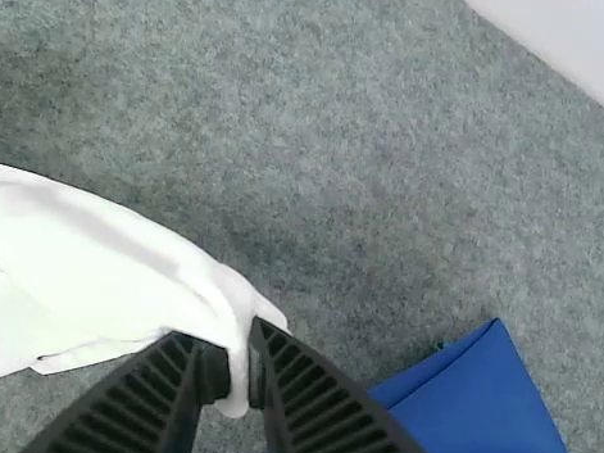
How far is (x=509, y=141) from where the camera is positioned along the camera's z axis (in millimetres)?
444

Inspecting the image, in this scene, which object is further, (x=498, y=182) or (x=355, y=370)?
(x=498, y=182)

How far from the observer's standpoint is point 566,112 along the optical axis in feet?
1.544

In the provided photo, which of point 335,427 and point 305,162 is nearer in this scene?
point 335,427

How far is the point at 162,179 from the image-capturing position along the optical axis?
0.338 meters

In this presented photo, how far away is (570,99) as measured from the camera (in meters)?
0.475

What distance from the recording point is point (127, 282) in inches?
5.31

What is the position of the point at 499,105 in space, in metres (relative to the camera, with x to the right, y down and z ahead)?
(0.149, -0.091, 0.446)

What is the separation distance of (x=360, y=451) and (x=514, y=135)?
40.2 centimetres

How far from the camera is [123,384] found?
103mm

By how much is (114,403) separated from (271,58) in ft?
1.032

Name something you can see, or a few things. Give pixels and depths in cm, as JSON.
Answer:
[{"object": "white shirt", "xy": [60, 273], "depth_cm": 13.8}]

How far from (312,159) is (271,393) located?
28.1cm

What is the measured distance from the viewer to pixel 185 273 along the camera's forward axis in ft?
0.456

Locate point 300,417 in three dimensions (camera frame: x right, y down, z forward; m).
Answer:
(0.000, 0.033, 0.099)

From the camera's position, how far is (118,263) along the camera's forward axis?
0.136 metres

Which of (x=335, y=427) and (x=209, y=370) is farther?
(x=209, y=370)

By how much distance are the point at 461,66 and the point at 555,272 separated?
0.554 feet
